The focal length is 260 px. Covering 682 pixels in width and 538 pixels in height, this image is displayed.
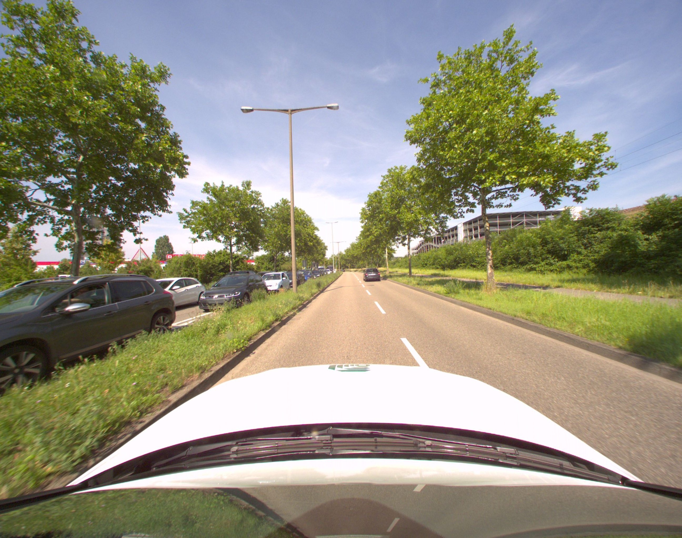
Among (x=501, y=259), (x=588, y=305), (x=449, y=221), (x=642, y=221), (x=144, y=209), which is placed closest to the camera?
(x=588, y=305)

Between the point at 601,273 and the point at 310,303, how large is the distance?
58.2 feet

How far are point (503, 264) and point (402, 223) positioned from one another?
12.4 meters

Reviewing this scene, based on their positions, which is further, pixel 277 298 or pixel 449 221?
pixel 449 221

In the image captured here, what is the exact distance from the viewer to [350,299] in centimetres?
1213

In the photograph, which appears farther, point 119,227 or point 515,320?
point 119,227

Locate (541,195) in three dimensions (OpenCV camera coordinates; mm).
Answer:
(9000, -3295, 11732)

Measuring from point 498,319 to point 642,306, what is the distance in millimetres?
2822

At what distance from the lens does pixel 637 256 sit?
591 inches

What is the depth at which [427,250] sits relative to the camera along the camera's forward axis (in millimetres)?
66991

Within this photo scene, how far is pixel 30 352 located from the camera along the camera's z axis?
347cm

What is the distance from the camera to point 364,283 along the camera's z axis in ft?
74.8

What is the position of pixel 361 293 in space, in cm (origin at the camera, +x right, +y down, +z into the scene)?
(91, 148, 1495)

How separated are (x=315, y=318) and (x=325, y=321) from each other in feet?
2.02

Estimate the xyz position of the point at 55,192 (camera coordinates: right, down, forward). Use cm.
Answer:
(-1172, -299, 1029)

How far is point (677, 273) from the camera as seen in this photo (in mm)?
12792

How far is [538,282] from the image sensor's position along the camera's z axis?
15215mm

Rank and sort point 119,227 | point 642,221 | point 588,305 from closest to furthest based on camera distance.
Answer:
point 588,305 → point 119,227 → point 642,221

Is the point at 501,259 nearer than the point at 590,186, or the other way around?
the point at 590,186

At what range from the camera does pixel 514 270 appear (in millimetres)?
23393

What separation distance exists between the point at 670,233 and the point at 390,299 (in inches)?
693

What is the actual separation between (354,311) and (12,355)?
279 inches

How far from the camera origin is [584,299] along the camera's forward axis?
24.7 ft
